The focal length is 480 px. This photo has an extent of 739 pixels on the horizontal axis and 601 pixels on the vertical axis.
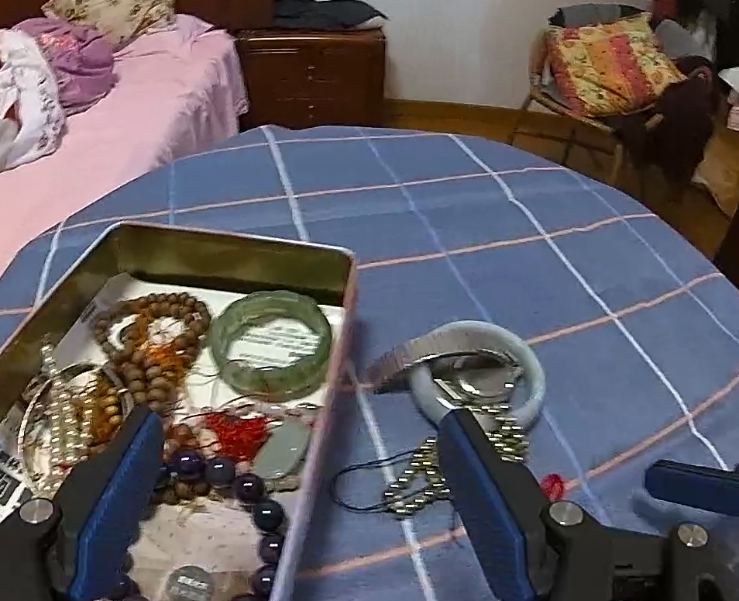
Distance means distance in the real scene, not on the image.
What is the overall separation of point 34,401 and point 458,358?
0.213 meters

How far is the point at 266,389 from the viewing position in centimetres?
21.9

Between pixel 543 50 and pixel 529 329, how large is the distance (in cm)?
143.5

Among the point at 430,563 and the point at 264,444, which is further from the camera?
the point at 264,444

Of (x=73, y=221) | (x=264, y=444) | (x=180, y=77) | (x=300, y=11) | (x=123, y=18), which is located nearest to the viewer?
(x=264, y=444)

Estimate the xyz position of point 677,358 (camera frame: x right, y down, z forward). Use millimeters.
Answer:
(207, 39, 268)

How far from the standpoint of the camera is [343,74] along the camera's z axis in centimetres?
156.9

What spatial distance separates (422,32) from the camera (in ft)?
6.113

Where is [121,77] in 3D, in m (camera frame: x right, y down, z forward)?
(-0.680, -0.635, 1.105)

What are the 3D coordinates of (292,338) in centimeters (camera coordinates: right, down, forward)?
(-4.2, 2.1, 25.7)

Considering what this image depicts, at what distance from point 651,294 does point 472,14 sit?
1975 millimetres

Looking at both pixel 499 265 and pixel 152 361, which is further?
pixel 499 265

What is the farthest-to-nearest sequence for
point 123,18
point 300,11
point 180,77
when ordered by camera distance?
1. point 300,11
2. point 123,18
3. point 180,77

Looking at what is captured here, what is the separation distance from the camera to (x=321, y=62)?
1.531 metres

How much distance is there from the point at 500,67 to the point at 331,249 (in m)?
2.149

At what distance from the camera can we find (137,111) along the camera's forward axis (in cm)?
91.2

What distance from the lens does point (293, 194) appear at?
363mm

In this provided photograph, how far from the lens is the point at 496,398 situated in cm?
23.6

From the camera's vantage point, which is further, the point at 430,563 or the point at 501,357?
the point at 501,357

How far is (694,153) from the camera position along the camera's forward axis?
111.2 centimetres

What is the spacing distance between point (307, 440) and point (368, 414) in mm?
40

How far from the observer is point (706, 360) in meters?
0.265

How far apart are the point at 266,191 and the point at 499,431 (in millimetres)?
252
